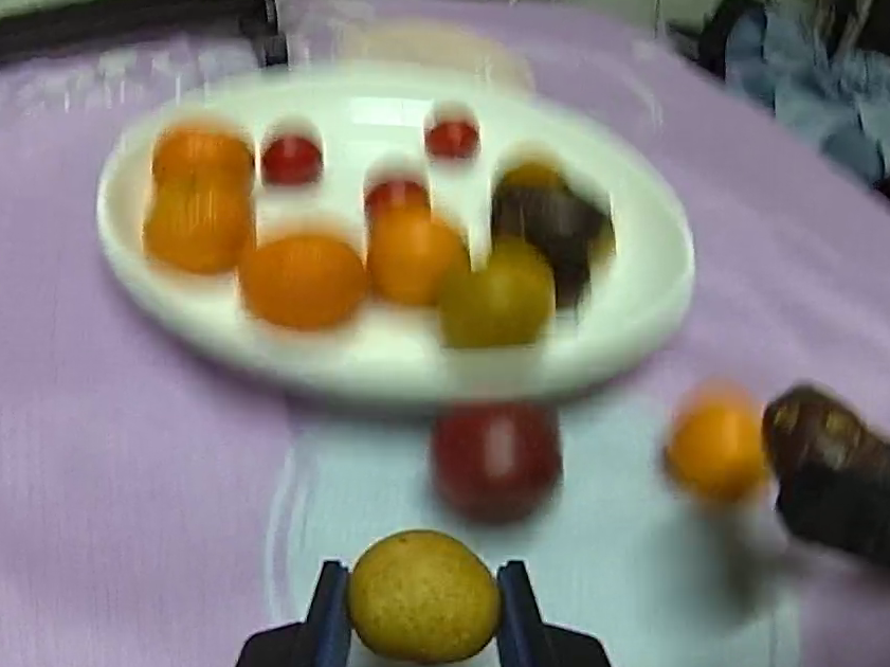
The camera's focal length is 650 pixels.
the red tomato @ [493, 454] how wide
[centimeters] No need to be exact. I'd estimate 3 cm.
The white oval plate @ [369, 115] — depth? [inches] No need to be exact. Looks like 13 in.
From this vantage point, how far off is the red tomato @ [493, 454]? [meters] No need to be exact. Close to 0.17 m.
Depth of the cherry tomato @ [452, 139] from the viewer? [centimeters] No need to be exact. Estimated at 31 cm.
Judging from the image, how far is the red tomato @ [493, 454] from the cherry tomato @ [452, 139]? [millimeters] Somewhere around 210 mm.
